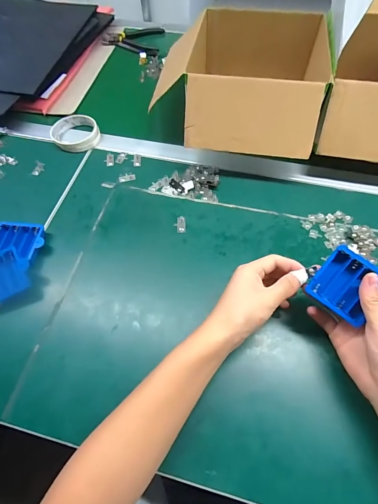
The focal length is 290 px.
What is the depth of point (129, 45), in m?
0.737
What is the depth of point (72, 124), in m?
0.562
